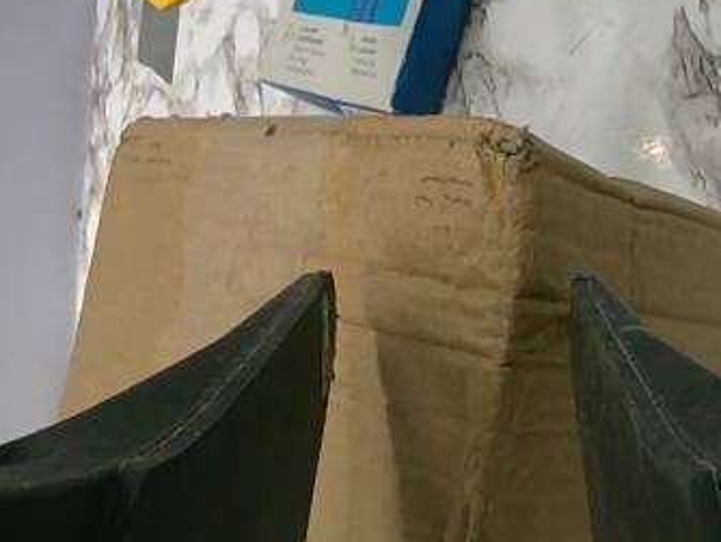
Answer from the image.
(1) Report the depth value at the point at x=229, y=14. Use inches.
Solution: Roughly 22.3 inches
(2) What is the direct line distance between the point at x=350, y=476 and the point at x=229, y=14? Use inches.
Solution: Roughly 18.4 inches
(3) From this vantage point, how far off is the point at x=350, y=476? Use inches.
Solution: Roughly 6.2 inches
(4) depth of the point at x=260, y=370
Use inches.
Solution: Roughly 4.2 inches
(5) Quick check: how far is the point at x=648, y=100 from the point at x=517, y=413? Use inches.
Solution: Roughly 8.8 inches
(6) Estimate the distance between the camera and the point at x=648, y=100. Use inches.
Solution: Roughly 12.7 inches
(7) Which is farther out, the point at x=301, y=519 or the point at x=11, y=14?
Solution: The point at x=11, y=14
